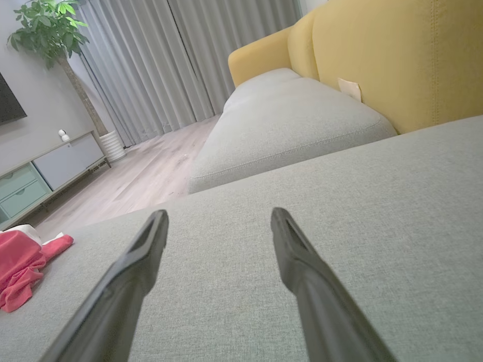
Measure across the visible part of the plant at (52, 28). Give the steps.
Actual span ~ 79.3 cm
Opposite edges: (12, 47), (76, 18)
Span in the image = sqrt((76 - 12)**2 + (47 - 18)**2) = 70 px
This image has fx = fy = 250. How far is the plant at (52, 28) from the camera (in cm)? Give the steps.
Depth = focal length * actual span / span in the image = 250 * 79.3 / 70 = 283.2 cm
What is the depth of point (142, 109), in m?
4.01
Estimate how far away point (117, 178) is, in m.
2.58
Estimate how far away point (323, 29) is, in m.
1.14
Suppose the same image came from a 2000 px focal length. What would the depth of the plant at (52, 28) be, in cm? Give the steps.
Depth = focal length * actual span / span in the image = 2000 * 79.3 / 70 = 2265.7 cm
